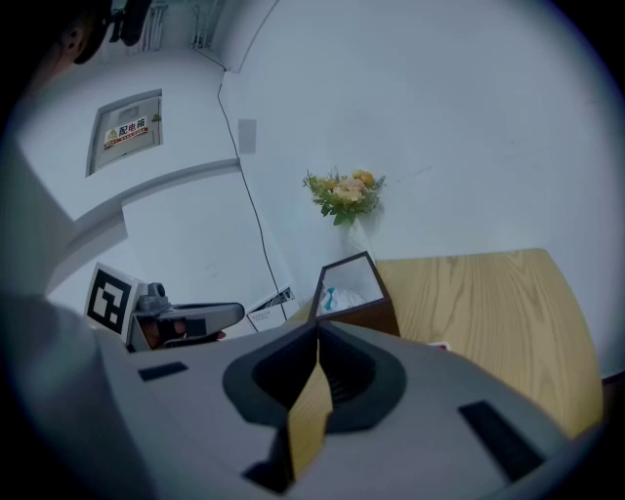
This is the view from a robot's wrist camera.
closer to viewer the box at [354, 294] vs the spot at [368, 208]: The box at [354, 294].
closer to viewer the spot at [334, 331] vs the spot at [313, 281]: The spot at [334, 331].
closer to viewer the spot at [238, 223] vs the spot at [328, 326]: The spot at [328, 326].
closer to viewer the spot at [372, 213] vs the spot at [199, 195]: The spot at [372, 213].
distance from the box at [354, 294] to the spot at [313, 281]: 56.2 cm.
